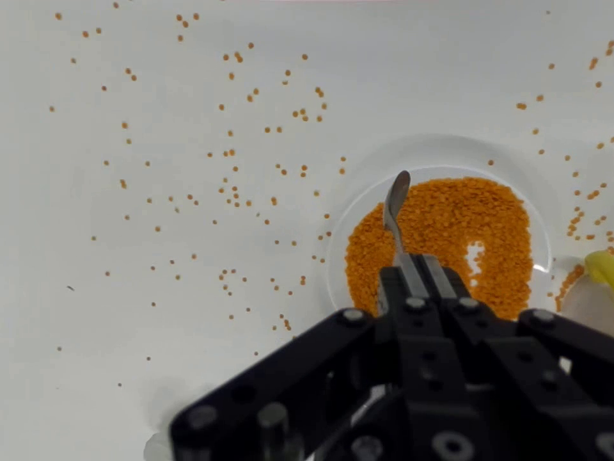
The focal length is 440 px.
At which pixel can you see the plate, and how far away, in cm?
(541, 234), 34.3 cm

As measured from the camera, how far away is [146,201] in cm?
40.2

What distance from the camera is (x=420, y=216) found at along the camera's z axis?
0.360 metres

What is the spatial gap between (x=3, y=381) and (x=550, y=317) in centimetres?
58.4

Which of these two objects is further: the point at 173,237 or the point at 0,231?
the point at 0,231

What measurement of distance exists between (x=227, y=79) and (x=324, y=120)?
0.276 feet

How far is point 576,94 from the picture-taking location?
31.8cm

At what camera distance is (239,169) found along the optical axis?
0.378 meters

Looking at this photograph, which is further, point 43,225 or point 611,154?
point 43,225

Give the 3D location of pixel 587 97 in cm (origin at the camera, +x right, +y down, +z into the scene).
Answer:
(21.0, -10.0, 31.7)

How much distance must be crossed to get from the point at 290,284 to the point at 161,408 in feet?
0.717

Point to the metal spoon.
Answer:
[397, 195]

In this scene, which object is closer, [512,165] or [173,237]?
[512,165]

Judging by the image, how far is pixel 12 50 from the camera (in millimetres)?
371

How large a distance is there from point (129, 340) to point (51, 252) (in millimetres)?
115

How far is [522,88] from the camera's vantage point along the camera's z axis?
1.056 feet

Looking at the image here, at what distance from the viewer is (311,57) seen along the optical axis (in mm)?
338

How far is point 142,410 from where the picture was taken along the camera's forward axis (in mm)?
494

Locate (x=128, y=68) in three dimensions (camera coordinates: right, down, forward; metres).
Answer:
(-0.143, -0.131, 0.362)
